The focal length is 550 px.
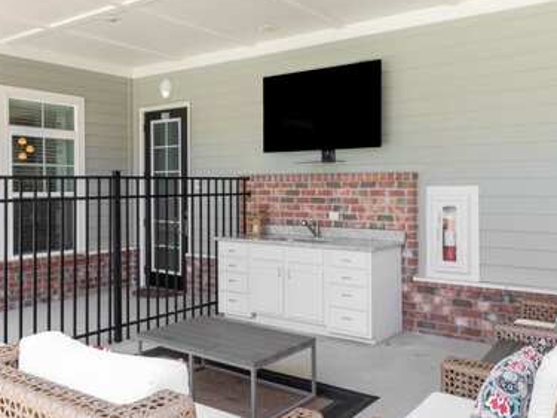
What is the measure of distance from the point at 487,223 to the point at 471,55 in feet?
4.63

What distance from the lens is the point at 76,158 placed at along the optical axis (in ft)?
21.8

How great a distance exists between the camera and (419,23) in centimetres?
477

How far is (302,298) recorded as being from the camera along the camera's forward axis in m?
4.95

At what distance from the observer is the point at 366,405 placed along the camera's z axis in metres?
3.31

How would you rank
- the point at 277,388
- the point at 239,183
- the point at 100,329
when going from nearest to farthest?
the point at 277,388, the point at 100,329, the point at 239,183

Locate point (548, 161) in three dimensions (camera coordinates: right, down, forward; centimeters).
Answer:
(211, -37, 421)

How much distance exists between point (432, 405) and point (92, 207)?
552cm

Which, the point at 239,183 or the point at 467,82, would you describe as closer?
the point at 467,82

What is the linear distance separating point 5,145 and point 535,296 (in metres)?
5.41

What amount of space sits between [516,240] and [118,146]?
4900 millimetres

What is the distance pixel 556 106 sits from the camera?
415cm

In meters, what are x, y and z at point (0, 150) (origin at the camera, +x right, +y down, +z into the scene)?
(-2.96, -0.62, 5.94)

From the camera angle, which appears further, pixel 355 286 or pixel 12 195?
pixel 12 195

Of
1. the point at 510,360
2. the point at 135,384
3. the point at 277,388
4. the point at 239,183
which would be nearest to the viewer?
the point at 135,384

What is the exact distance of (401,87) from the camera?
491cm

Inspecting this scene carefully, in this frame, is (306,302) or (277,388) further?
(306,302)

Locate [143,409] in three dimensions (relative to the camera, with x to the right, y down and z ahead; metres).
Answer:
(-0.31, 0.45, 1.27)

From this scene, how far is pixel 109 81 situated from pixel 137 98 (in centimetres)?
41

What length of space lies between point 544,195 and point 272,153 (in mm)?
2761

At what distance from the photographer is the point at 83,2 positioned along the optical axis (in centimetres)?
462

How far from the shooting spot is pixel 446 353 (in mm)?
4288

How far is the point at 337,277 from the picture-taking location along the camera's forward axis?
15.5 feet
